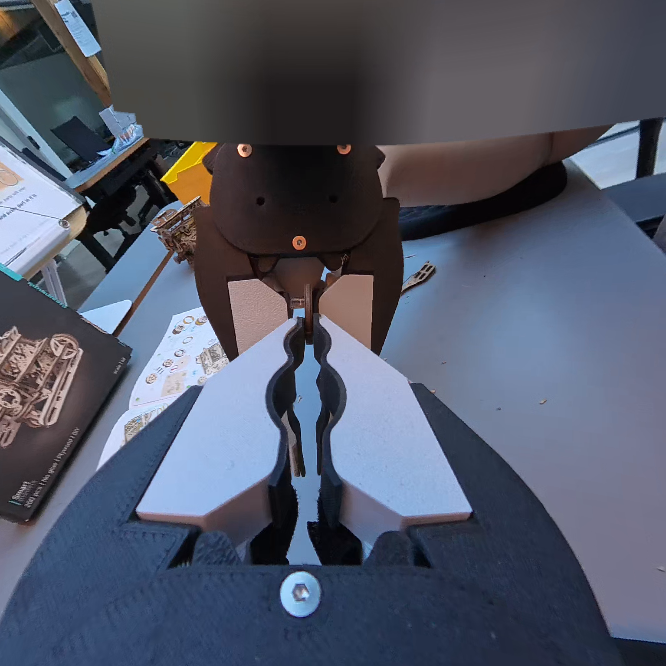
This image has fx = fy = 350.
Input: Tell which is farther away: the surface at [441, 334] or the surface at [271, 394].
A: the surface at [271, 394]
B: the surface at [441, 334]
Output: B
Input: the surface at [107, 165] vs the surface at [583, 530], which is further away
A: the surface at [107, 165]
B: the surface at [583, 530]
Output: A
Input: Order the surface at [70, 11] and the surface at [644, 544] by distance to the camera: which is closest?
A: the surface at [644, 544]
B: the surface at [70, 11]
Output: A
